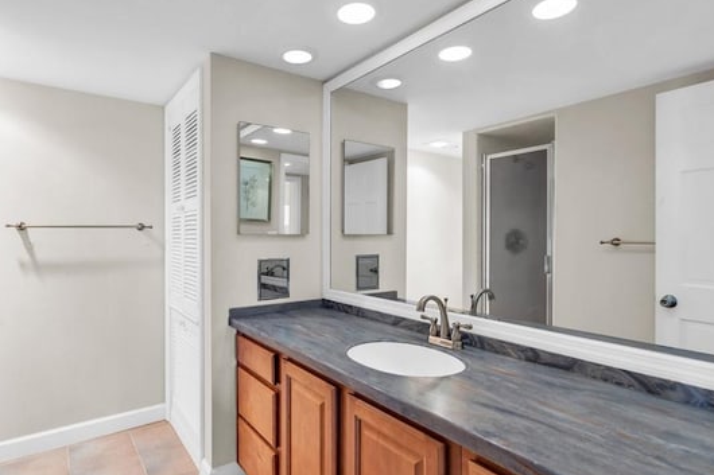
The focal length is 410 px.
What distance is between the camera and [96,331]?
2.61m

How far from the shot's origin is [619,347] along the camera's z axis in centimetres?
124

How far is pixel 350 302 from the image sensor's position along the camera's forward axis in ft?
7.42

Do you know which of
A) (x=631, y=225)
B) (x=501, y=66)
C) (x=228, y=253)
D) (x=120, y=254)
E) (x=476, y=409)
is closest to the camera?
(x=476, y=409)

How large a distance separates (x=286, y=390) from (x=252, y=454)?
545 mm

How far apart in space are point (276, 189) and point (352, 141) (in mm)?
514

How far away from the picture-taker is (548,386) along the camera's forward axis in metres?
1.21

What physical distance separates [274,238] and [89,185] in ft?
4.42

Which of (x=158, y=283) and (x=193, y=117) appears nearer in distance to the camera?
(x=193, y=117)

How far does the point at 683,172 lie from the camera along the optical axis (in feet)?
3.73

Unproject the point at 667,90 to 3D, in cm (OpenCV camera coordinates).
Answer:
(86, -41, 115)

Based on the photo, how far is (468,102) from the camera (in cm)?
180

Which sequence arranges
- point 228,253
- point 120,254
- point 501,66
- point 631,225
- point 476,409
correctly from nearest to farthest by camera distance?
point 476,409, point 631,225, point 501,66, point 228,253, point 120,254

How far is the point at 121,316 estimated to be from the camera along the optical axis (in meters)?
2.70

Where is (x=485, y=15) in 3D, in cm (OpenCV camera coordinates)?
(50, -86, 158)

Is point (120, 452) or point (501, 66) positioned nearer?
point (501, 66)

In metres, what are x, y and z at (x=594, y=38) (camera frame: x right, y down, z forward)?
(0.78, -0.65, 1.36)

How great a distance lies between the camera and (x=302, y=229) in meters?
2.38

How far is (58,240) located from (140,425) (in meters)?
1.36

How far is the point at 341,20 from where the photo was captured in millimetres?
1756

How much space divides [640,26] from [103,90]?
9.17 feet

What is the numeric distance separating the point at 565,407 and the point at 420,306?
2.22 feet

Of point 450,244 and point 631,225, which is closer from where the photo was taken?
point 631,225
